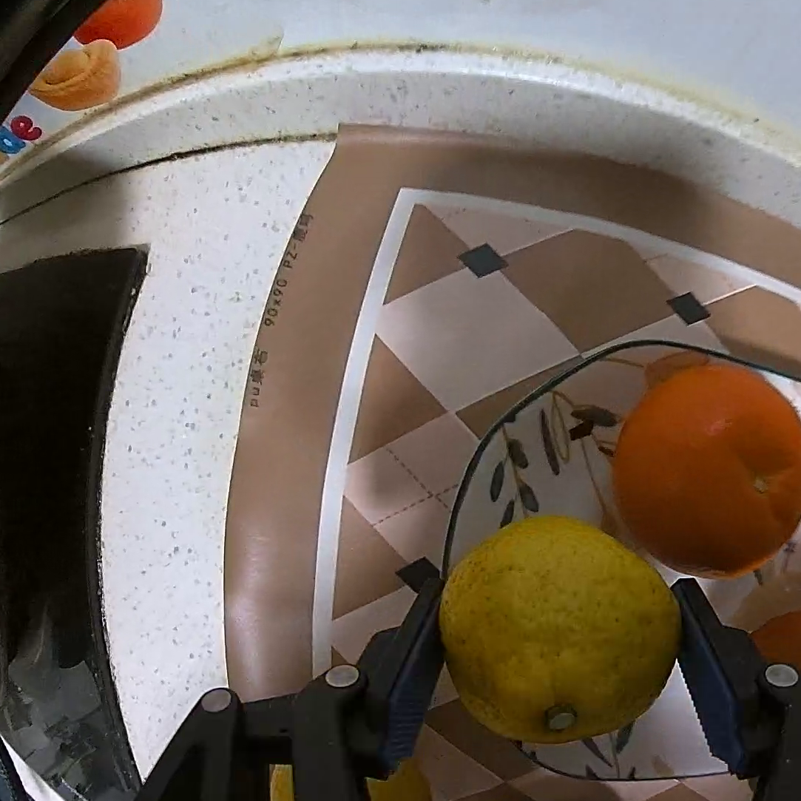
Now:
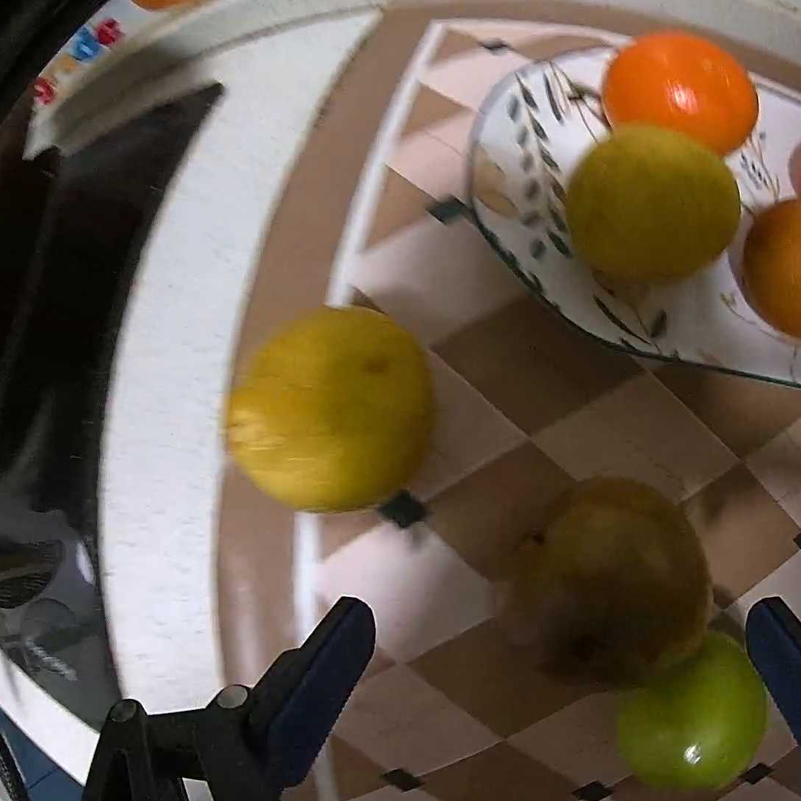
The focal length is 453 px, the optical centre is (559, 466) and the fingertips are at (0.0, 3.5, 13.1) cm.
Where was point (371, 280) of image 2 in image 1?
[350, 653]
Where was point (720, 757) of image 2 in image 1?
out of view
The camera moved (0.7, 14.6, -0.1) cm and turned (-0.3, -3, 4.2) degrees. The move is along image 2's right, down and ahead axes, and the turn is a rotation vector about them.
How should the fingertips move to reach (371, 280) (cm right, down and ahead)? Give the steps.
Same point in image 1: (350, 653)
Lens distortion: too large to triangulate
Estimated depth ≈ 15.4 cm
Right of the camera ≈ -7.3 cm
Down from the camera ≈ -7.2 cm
Offset = (right, down, depth) - fingertips = (-7.3, -7.2, 15.4) - (0.0, 3.5, 13.1) = (-7.3, -10.7, 2.3) cm
Would closing now pinch that exact spot? no
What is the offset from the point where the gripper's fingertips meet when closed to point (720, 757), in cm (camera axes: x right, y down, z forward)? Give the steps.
Same point in image 1: out of view, so can't triangulate
Estimated depth ≈ 11.6 cm
Right of the camera ≈ 5.1 cm
Down from the camera ≈ 9.3 cm
Offset = (right, down, depth) - fingertips = (5.1, 9.3, 11.6) - (0.0, 3.5, 13.1) = (5.1, 5.8, -1.5) cm
Would closing now pinch that exact spot? no
